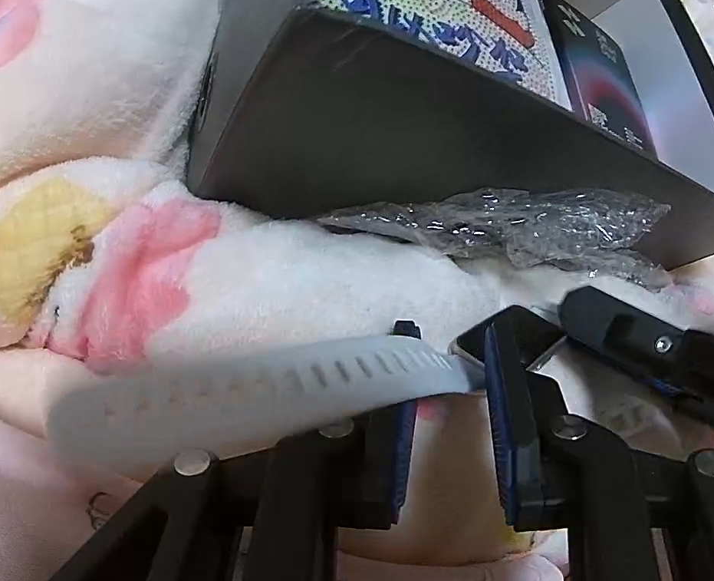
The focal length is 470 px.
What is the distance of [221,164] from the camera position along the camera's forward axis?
0.116 meters

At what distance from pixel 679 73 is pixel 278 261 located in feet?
1.039

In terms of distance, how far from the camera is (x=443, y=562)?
0.114m

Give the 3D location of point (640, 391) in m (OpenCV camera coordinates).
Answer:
(0.090, 0.036, 0.132)

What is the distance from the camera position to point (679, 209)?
5.94 inches

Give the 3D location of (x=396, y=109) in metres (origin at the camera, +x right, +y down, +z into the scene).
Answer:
(0.008, -0.038, 0.095)

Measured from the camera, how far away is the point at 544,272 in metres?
0.172

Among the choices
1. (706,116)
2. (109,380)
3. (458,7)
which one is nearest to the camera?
(109,380)

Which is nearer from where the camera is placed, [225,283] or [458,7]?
[225,283]

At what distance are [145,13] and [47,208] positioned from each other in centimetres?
7.2

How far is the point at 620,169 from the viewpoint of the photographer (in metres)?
0.119

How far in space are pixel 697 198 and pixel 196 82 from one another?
0.191 metres

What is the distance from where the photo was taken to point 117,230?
0.111 meters

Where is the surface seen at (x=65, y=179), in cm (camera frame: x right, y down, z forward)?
(-8.3, -2.6, 11.1)

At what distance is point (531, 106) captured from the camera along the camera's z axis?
0.092 m

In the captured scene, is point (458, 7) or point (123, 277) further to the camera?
point (458, 7)

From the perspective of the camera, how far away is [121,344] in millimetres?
109

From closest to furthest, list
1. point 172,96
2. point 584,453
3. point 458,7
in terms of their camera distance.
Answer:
1. point 584,453
2. point 172,96
3. point 458,7

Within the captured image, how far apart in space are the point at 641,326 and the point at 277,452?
4.31 inches

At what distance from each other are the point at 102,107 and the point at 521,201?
0.133 meters

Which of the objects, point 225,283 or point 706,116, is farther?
point 706,116

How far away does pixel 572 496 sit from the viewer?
6.5 cm

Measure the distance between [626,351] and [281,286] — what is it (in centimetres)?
10.2
